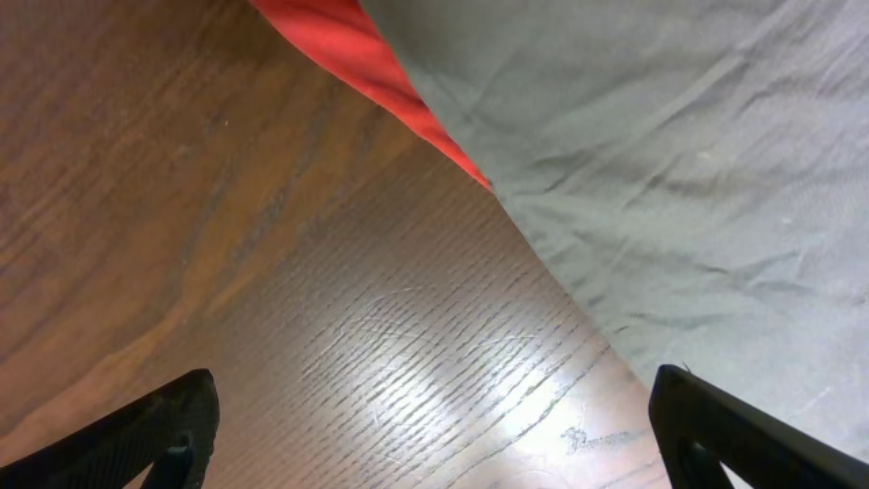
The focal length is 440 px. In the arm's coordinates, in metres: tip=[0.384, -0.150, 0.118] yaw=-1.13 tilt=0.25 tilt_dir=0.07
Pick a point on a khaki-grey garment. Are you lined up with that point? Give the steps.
Khaki-grey garment: at (656, 120)
Where the gripper would land: (408, 264)
Gap right in the image ≈ 0.110 m
Gap up in the image ≈ 0.069 m
Image right, in the arm's axes = (cos(yaw), sin(yaw)) = (cos(-1.13), sin(-1.13)) = (0.427, -0.904)
Image up, in the arm's axes = (-sin(yaw), cos(yaw)) = (0.904, 0.427)
Move = gap right · image right + gap up · image up = 0.110 · (0.427, -0.904) + 0.069 · (0.904, 0.427) = (0.109, -0.070) m
New position = tip + move = (0.384, -0.150) + (0.109, -0.070) = (0.493, -0.220) m
Length of the move = √(0.109² + (-0.070)²) = 0.130 m
Lined up (within 0.02 m)? 0.130 ≥ 0.02, so no
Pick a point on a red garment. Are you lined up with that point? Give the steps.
Red garment: at (327, 26)
Where the gripper would land: (408, 264)
Gap right in the image ≈ -0.033 m
Gap up in the image ≈ 0.105 m
Image right, in the arm's axes = (cos(yaw), sin(yaw)) = (cos(-1.13), sin(-1.13)) = (0.427, -0.904)
Image up, in the arm's axes = (-sin(yaw), cos(yaw)) = (0.904, 0.427)
Move = gap right · image right + gap up · image up = -0.033 · (0.427, -0.904) + 0.105 · (0.904, 0.427) = (0.081, 0.075) m
New position = tip + move = (0.384, -0.150) + (0.081, 0.075) = (0.465, -0.075) m
Length of the move = √(0.081² + 0.075²) = 0.110 m
Lined up (within 0.02 m)? 0.110 ≥ 0.02, so no
